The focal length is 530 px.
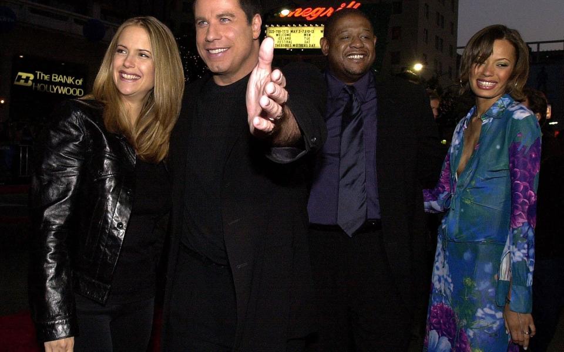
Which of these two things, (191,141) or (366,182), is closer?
(191,141)

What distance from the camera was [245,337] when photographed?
2184 mm

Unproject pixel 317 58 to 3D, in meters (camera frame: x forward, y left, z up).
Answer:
(16.05, -1.08, 3.60)

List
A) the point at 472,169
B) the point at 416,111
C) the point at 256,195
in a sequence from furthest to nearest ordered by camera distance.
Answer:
the point at 416,111 → the point at 472,169 → the point at 256,195

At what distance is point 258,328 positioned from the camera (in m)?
2.19

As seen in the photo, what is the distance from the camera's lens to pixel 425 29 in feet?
169

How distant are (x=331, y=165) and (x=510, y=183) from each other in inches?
38.5

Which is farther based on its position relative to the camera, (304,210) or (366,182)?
(366,182)

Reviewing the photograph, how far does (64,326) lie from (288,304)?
0.94 meters

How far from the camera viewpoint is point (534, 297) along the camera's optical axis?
13.2 ft

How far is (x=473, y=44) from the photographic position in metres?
2.94

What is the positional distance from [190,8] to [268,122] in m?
50.2

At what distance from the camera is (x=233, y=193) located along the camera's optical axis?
222 cm

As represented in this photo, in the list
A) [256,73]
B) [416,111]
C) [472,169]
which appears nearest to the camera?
[256,73]

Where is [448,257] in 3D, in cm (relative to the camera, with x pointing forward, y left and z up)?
(278, -88, -43)

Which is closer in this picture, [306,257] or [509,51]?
[306,257]

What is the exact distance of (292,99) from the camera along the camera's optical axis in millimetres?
1831

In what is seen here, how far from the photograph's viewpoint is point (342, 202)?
3.02 meters

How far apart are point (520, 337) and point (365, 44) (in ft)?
6.07

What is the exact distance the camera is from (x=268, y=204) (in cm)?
222

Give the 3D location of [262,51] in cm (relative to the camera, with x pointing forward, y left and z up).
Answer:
(153, 6, 36)

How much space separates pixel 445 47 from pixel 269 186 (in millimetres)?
59442

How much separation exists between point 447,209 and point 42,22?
20.0m
